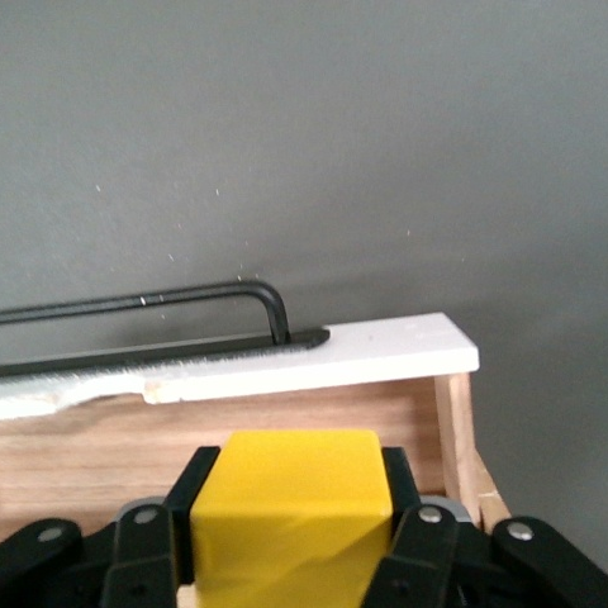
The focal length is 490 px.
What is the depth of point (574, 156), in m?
0.361
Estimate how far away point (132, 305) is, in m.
0.231
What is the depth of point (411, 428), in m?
0.273
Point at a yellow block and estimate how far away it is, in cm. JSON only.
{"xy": [291, 512], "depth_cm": 11.2}
